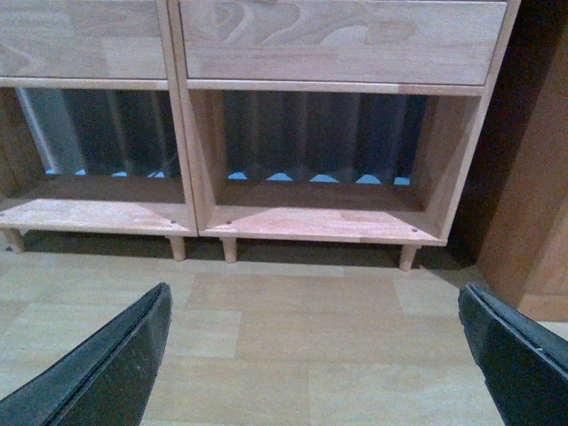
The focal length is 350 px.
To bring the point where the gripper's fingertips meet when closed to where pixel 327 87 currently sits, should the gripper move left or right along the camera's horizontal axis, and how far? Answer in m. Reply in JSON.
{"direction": "right", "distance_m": 0.074}

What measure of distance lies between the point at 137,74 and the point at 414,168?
2.462 ft

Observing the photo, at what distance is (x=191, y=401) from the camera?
616 millimetres

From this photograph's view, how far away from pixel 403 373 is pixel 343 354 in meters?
0.117

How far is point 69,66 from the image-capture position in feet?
2.197

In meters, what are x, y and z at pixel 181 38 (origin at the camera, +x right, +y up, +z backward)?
(-0.186, 0.324, -0.636)

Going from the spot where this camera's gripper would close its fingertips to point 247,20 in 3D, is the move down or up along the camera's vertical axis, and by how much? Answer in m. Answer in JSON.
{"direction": "up", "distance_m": 0.364}

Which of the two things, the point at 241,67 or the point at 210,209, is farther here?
the point at 210,209

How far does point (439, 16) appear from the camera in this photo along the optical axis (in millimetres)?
589

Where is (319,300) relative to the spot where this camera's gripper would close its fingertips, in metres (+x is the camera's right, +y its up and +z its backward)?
(0.075, -0.172, -0.724)

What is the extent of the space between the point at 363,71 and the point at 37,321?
84.4 centimetres

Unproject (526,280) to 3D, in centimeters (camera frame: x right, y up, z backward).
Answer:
(51.5, -13.6, -74.3)

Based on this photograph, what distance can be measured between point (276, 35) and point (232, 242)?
1.628 feet

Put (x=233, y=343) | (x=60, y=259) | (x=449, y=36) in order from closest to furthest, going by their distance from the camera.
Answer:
(x=449, y=36) → (x=233, y=343) → (x=60, y=259)

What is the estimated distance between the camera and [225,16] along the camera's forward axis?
0.611 metres

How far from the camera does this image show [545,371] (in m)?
0.071

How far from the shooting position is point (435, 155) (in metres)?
0.884

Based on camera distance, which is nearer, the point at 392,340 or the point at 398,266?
the point at 392,340

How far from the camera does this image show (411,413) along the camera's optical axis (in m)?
0.602

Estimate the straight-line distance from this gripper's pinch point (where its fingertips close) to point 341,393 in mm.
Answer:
616

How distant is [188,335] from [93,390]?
72.0 cm

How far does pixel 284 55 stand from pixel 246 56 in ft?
0.231

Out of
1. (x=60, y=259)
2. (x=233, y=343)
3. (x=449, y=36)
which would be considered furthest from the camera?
(x=60, y=259)

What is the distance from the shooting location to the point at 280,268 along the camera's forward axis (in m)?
0.906

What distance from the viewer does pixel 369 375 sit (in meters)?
0.663

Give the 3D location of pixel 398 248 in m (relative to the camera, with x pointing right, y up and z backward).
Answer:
(0.315, -0.087, -0.969)

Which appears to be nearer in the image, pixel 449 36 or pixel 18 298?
pixel 449 36
